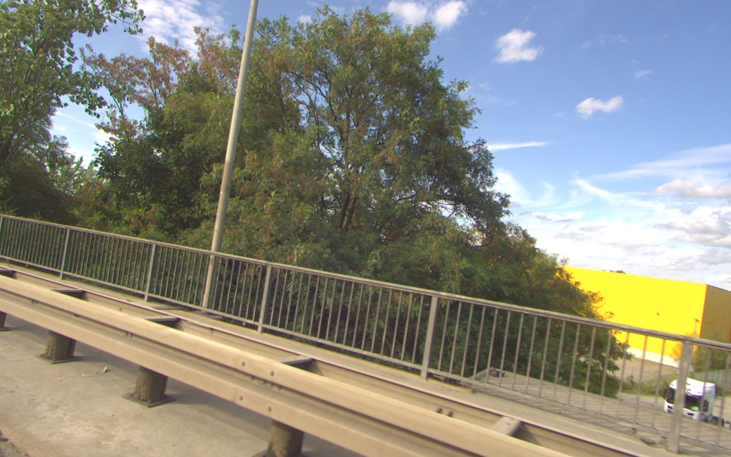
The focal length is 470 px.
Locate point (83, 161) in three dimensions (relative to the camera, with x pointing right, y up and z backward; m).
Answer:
(-33.43, 7.67, -55.29)

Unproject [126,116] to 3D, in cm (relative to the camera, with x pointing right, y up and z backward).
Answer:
(-829, 373, -1625)

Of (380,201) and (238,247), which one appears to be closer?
(238,247)

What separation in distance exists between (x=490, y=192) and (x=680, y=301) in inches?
3164

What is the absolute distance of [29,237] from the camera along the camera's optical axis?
31.0 feet

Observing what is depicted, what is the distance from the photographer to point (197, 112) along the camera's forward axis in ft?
35.5

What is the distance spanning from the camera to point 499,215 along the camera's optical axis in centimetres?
1330

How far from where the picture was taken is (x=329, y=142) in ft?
58.0

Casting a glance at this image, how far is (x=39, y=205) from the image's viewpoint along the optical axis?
18.4 meters

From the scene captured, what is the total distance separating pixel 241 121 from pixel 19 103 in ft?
26.7

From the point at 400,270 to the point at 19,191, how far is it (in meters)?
16.8

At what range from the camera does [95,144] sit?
14.4 metres

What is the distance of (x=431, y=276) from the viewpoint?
1021cm

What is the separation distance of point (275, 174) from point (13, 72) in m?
7.51

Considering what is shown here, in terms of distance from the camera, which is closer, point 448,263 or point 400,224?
point 448,263

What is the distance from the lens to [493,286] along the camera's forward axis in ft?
37.9

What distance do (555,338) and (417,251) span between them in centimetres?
493

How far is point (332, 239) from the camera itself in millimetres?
7922

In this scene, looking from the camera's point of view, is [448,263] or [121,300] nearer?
[121,300]

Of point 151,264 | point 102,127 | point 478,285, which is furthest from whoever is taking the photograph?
point 102,127

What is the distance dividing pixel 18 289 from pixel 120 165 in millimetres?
10297

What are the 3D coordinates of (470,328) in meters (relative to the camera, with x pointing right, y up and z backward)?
(2.24, -2.06, -9.90)

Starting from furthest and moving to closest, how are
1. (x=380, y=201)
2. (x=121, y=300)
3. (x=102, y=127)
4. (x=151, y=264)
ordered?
(x=102, y=127)
(x=380, y=201)
(x=151, y=264)
(x=121, y=300)
